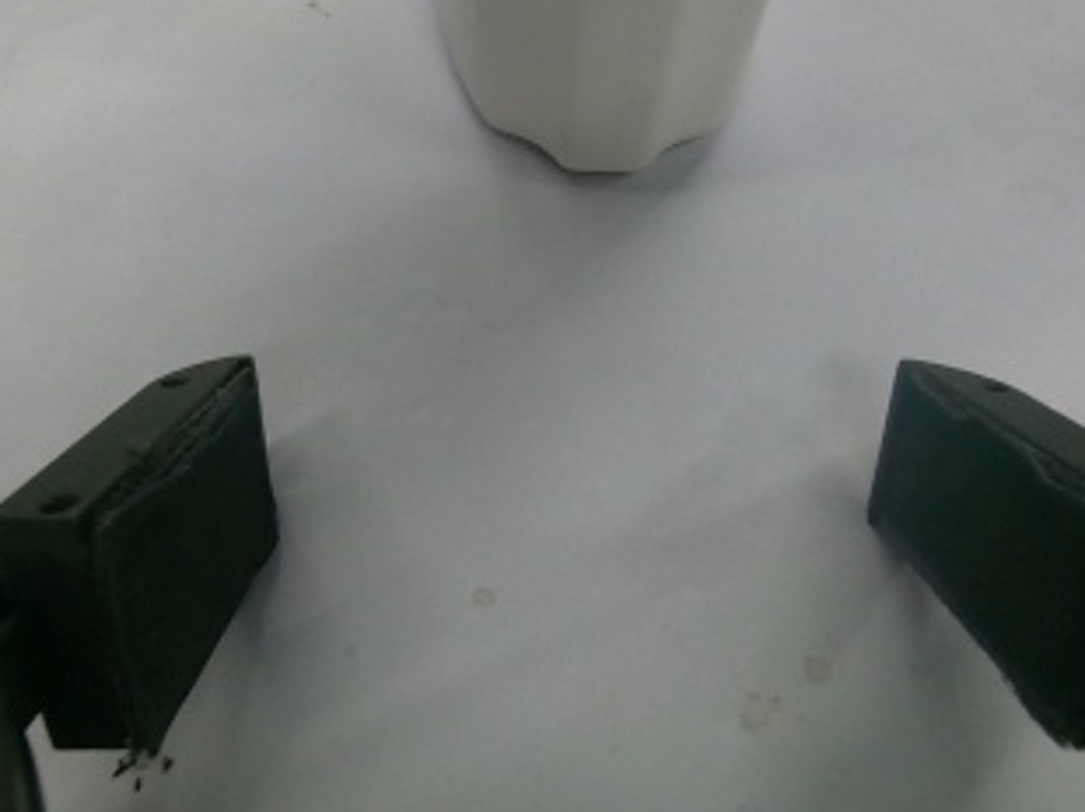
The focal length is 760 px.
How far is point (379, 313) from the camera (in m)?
0.12
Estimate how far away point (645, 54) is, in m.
0.11
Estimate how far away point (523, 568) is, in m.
0.10
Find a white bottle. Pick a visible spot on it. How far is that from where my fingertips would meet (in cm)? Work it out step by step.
Where the fingertips would meet: at (593, 427), depth ≈ 11.2 cm
White bottle: at (600, 71), depth ≈ 10.9 cm
Ahead = object depth - fingertip depth = 10.9 - 11.2 = -0.3 cm
Right of the fingertips ≈ 0.1 cm
Down from the fingertips ≈ -5.1 cm
Straight-line distance = √(ahead² + right² + down²) = √((-0.3)² + 0.1² + (-5.1)²) = 5.1 cm
